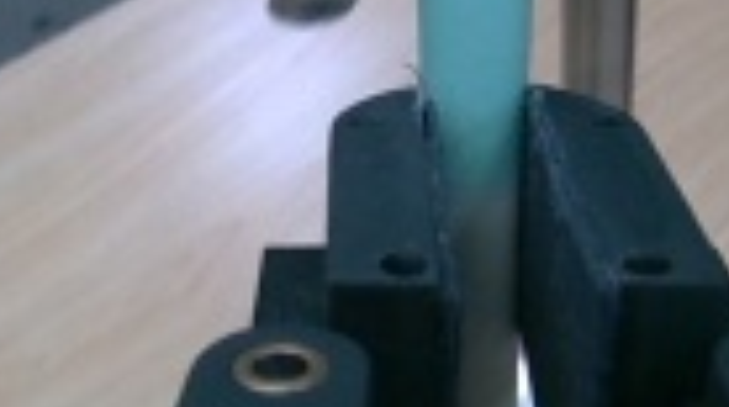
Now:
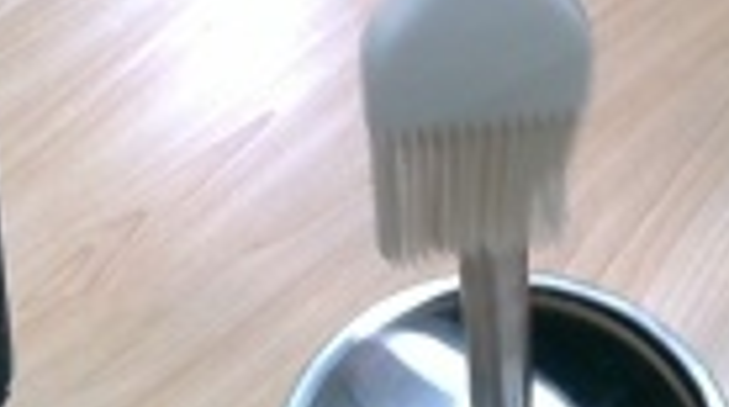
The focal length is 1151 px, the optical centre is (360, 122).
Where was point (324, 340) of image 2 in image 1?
hidden
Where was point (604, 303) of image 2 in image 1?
hidden
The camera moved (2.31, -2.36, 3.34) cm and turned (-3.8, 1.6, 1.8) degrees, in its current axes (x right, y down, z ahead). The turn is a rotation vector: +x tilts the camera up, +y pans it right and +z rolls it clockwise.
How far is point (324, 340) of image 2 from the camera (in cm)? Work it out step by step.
Match in image 1: hidden, so can't triangulate
Depth by eye ~ 40.6 cm
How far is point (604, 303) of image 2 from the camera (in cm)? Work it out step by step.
Match in image 1: hidden, so can't triangulate
Depth by eye ~ 40.0 cm
